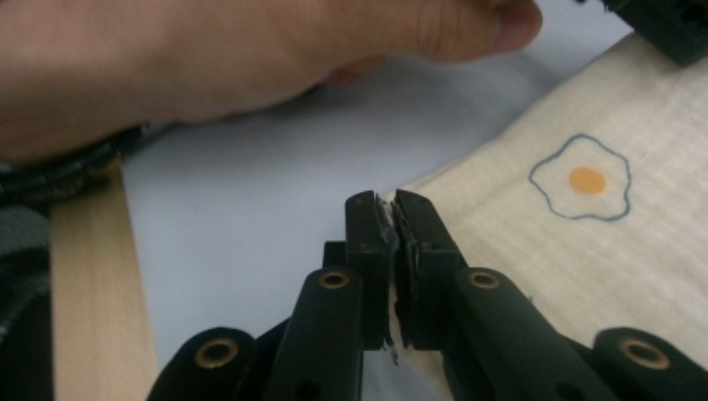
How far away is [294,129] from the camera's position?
15.5 cm

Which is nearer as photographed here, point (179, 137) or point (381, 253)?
point (381, 253)

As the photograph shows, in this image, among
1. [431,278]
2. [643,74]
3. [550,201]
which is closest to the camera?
[431,278]

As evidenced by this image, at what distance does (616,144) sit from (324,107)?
0.11 m

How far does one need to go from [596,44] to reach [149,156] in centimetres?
20.1

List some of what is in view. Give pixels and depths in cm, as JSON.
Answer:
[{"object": "cloth", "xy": [601, 243], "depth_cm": 9.5}]

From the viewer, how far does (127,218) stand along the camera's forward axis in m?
0.15

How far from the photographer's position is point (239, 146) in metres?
0.15

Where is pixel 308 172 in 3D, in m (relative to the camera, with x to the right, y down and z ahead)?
(-0.018, -0.011, 0.143)

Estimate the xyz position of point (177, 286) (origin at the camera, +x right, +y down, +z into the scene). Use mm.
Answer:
(-63, 31, 130)

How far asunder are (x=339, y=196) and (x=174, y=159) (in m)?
0.08

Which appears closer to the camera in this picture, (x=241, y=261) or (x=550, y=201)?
(x=550, y=201)

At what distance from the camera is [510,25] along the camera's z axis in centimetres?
11.3

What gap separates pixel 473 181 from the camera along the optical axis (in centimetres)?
11.7

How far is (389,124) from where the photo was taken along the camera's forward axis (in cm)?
15.0

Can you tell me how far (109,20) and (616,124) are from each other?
0.523 ft

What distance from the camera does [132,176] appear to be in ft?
0.52

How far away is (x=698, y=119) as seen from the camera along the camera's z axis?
105 mm
